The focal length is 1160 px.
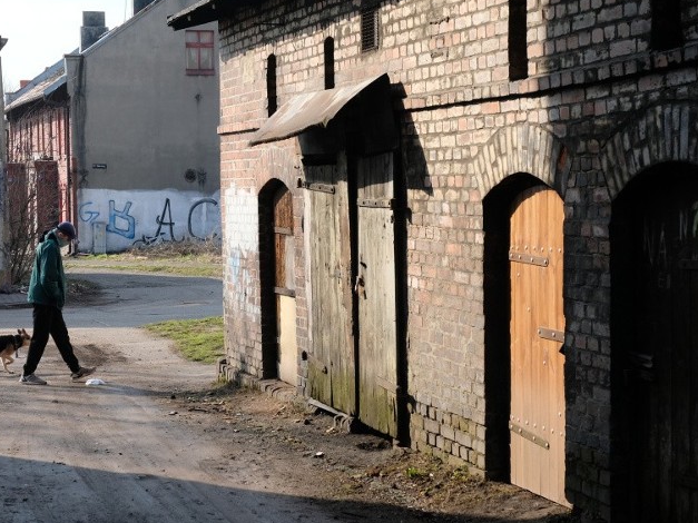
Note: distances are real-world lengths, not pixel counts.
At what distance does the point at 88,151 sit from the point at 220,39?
2601 cm

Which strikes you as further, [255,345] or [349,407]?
[255,345]

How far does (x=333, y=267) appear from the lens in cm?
1082

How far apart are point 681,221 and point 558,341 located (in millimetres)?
1477

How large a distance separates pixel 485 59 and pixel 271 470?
3626mm

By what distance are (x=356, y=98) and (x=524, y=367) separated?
9.11ft

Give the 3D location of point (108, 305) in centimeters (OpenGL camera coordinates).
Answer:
(-492, -90, -2347)

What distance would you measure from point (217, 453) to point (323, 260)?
2235 mm

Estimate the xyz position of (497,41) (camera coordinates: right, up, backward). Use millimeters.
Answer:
(1030, 1532, -8131)

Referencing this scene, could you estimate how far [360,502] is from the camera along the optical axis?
27.0ft

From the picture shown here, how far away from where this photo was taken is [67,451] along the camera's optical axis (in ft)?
31.7

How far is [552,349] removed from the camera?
7805 mm

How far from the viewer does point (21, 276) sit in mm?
25428

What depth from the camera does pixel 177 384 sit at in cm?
1371

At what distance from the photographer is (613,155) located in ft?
22.4

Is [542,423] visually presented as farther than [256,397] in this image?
No

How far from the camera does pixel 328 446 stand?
10034 millimetres

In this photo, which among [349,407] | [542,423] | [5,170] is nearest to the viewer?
[542,423]

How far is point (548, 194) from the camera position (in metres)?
7.84

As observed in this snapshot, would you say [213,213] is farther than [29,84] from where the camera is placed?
No

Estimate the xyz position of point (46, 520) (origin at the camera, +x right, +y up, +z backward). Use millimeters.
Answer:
(-1988, -1700, -7492)

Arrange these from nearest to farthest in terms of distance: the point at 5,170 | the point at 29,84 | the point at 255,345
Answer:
the point at 255,345 < the point at 5,170 < the point at 29,84

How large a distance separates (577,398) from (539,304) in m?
0.91
